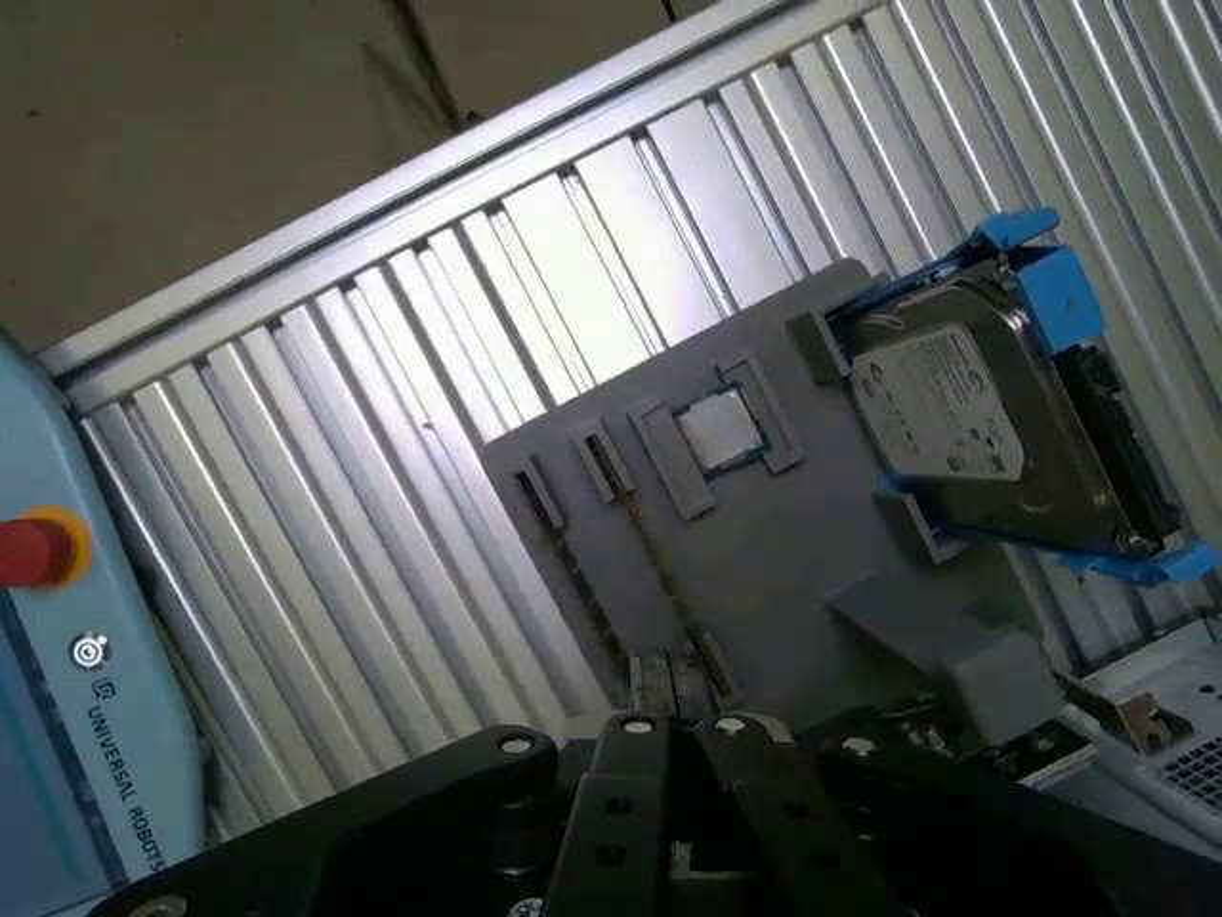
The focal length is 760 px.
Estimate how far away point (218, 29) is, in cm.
104.6
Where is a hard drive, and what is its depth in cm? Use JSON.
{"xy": [974, 423], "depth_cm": 26.5}
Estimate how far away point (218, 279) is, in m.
0.353
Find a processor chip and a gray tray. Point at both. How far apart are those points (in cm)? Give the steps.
Processor chip: pixel (724, 436), depth ≈ 35.2 cm
Gray tray: pixel (764, 554), depth ≈ 36.3 cm
Gap across the image ≈ 6.0 cm
Depth gap = 36.3 - 35.2 = 1.1 cm
Total distance = √(gap across the image² + depth gap²) = √(6.0² + 1.1²) = 6.1 cm
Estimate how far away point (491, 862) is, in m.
0.105
